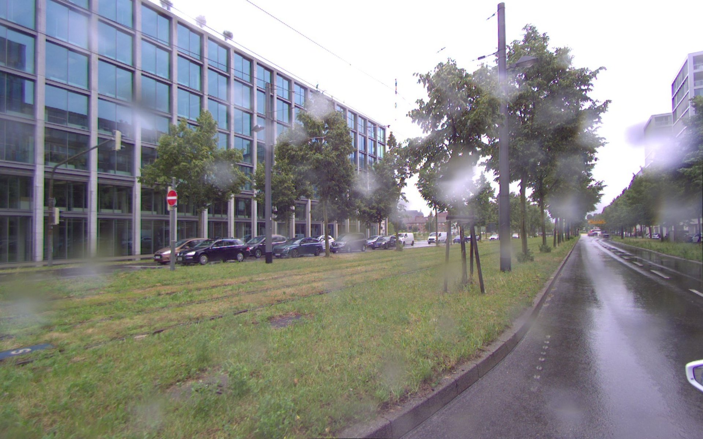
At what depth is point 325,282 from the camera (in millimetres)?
9751

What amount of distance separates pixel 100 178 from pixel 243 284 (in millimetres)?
30928

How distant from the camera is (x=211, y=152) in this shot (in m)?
28.8

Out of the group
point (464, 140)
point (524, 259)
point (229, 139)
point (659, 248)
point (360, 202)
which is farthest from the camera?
point (360, 202)

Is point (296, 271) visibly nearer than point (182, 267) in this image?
Yes

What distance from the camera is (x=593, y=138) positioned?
14728 millimetres

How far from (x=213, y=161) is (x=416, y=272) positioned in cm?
2273

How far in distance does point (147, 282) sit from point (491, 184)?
53.6 metres

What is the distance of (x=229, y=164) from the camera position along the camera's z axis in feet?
97.8

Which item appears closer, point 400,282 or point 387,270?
point 400,282

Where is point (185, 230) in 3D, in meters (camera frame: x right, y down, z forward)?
(-20.17, 0.96, 43.19)

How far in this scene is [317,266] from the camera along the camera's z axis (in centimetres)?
1442

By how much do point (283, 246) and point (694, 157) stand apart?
26161mm

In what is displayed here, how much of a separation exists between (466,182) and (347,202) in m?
16.0

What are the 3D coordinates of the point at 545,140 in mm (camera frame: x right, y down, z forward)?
(8274, -3409, 15626)

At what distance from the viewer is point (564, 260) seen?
17894mm

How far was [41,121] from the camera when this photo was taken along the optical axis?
28951mm

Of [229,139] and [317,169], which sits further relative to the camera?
[229,139]

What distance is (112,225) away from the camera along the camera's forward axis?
35099 millimetres

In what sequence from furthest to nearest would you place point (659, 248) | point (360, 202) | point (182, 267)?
point (360, 202)
point (659, 248)
point (182, 267)

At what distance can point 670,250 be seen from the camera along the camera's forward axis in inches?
1033

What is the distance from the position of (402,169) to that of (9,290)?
27.4 meters

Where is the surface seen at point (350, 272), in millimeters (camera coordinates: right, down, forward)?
(-110, 1622, 12059)
